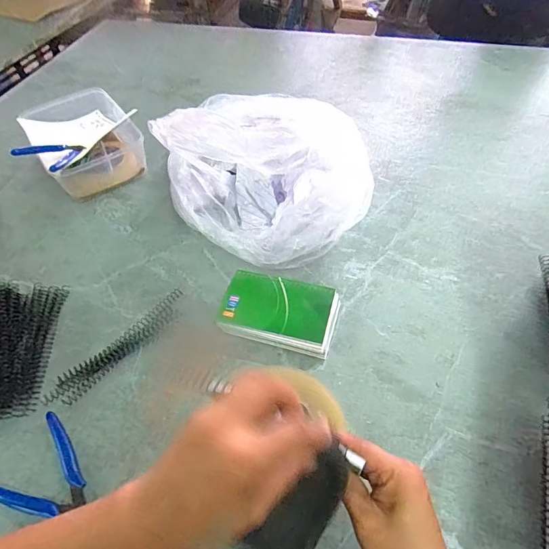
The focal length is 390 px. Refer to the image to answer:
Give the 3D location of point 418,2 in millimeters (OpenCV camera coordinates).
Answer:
(735, -1389, 2008)

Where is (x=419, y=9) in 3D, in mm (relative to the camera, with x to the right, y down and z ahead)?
(745, -1363, 2027)

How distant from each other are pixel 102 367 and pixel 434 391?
38.1cm

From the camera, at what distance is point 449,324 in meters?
0.478

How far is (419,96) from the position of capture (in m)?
0.823

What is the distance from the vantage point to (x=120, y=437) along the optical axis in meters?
0.418

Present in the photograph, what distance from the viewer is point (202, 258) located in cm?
56.9

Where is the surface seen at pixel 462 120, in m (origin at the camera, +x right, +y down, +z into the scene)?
(0.362, -0.297, 0.757)

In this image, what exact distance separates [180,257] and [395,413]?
1.159 ft

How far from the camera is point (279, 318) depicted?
1.522 feet

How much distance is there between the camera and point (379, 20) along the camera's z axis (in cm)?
214.7

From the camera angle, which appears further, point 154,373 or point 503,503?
point 154,373

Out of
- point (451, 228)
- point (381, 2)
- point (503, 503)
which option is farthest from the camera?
point (381, 2)

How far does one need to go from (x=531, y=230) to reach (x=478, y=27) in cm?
135.9

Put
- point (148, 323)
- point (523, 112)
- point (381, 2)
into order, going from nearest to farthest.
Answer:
1. point (148, 323)
2. point (523, 112)
3. point (381, 2)

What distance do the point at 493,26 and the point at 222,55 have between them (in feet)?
3.612

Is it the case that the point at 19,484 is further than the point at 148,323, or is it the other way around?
the point at 148,323

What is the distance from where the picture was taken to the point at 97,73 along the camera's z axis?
40.12 inches

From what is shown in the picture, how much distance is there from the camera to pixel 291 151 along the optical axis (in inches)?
17.87

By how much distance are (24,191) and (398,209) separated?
651mm

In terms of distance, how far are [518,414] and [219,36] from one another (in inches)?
43.36

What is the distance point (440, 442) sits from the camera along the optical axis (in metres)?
0.396

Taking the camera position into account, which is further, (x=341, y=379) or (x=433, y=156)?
(x=433, y=156)
